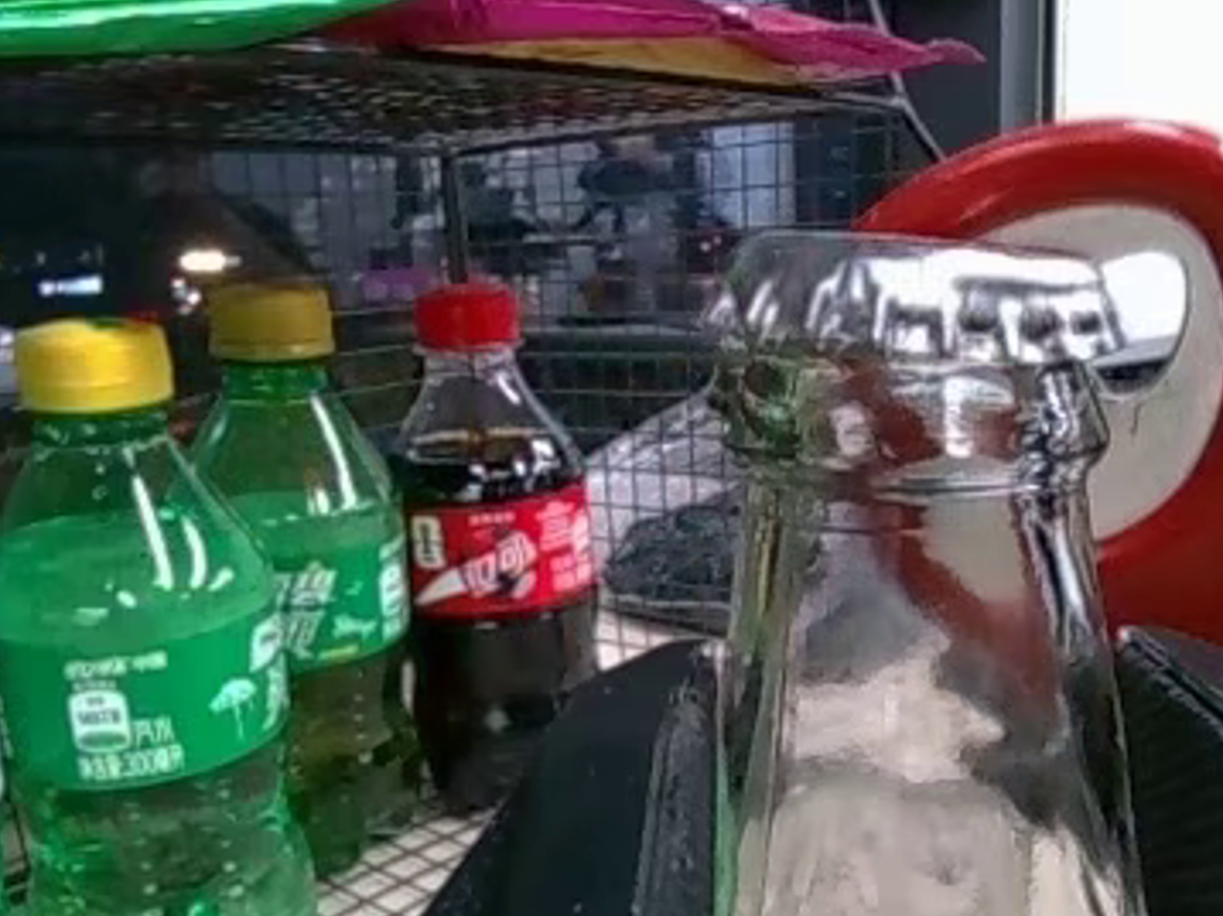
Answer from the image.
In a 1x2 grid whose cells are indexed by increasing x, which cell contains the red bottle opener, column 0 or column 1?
Column 1
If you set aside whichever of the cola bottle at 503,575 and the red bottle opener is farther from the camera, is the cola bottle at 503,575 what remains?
No
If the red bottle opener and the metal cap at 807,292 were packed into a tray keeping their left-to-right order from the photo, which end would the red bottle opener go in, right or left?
Right
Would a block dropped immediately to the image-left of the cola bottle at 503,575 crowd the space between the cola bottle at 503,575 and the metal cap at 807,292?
No
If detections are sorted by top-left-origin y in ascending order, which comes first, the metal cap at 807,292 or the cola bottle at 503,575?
The metal cap
